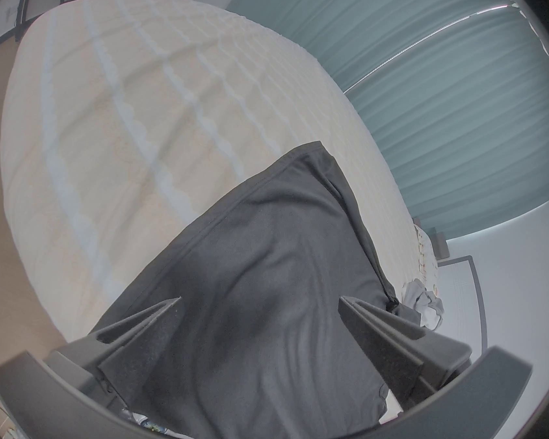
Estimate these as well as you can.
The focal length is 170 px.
closer to camera: the point at <287, 145> or the point at <192, 179>? point at <192, 179>
At what distance from the camera does the point at <289, 244> appear? Give it in mm. A rough figure will do. Digits only. 192
Ranking the point at <296, 303> and the point at <197, 357> by distance from the camera, which comes out farther? point at <296, 303>
distance camera the point at <408, 199>
Give it in mm. A rough figure will do. Digits only. 1374
What's the distance to the point at <246, 202> from the camera position? Give it in mm. A rough figure will do. Digits only. 168
Straight-line distance, the point at <246, 202> to the point at <408, 199>? Give it in mm. A rough figure will do. Digits only. 1790
